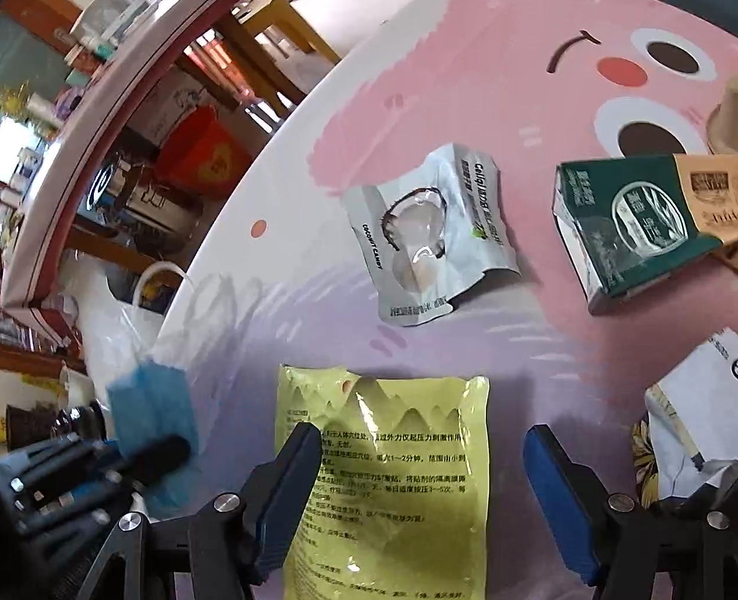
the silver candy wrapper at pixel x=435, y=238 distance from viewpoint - 13.9 centimetres
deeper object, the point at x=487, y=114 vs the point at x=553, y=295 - the point at x=487, y=114
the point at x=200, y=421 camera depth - 16.5 centimetres
